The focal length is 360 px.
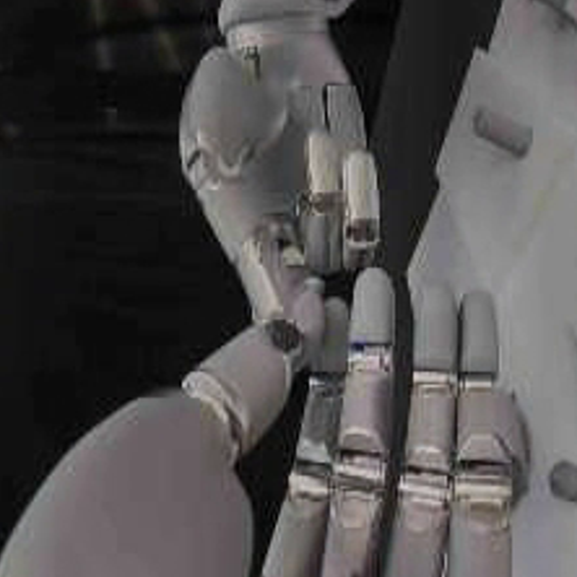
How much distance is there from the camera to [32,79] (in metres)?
1.237

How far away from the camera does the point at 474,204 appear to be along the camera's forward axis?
269mm

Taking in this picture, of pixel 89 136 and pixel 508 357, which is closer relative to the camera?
pixel 508 357

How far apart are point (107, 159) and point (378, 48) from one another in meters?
1.097

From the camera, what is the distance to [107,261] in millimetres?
1016

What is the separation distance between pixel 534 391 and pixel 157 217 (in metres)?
1.167

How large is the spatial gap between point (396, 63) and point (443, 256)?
16.46 inches

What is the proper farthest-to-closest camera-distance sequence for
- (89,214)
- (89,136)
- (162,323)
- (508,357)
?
(89,136) → (89,214) → (162,323) → (508,357)

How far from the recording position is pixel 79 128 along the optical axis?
4.568 feet

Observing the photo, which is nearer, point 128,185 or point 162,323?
point 162,323

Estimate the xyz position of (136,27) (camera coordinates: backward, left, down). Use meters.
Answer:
(-1.167, 0.537, -0.831)

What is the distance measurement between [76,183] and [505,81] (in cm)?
141.7

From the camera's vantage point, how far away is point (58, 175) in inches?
49.48

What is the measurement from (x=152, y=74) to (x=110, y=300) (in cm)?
79.4

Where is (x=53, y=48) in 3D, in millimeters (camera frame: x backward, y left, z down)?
(-1178, 925, -872)

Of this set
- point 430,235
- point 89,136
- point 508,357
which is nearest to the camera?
point 508,357

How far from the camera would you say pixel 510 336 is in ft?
0.701

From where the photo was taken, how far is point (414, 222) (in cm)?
45.0

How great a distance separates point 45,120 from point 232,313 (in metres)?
1.254

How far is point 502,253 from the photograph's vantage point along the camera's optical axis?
0.229m

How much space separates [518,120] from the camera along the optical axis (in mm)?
215

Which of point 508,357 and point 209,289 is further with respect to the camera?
point 209,289

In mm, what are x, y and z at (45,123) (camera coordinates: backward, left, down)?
(-1360, 1086, -685)
